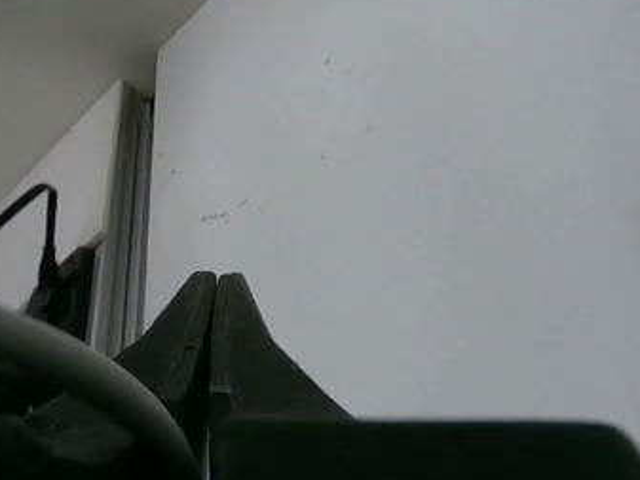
Query: In this image, is the point at column 75, row 18 over 100 cm away from the camera? Write 1 for yes and 0 for no.
Result: 0
Query: Which is closer: the point at column 485, row 382, the point at column 145, row 122?
Result: Measured from the camera, the closer of the point at column 485, row 382 and the point at column 145, row 122 is the point at column 485, row 382.
Query: depth of the point at column 84, row 268
Roughly is fine.
Result: The distance from the camera to the point at column 84, row 268 is 50 cm.
Query: The point at column 593, row 156 is further than the point at column 223, row 315 by how much? Roughly is fine.
Result: The depth offset of the point at column 593, row 156 relative to the point at column 223, row 315 is 14 cm.
Query: Estimate the camera's range to the point at column 375, row 240. Roughly is fine.
Result: Along the camera's viewing axis, the point at column 375, row 240 is 32 cm out.
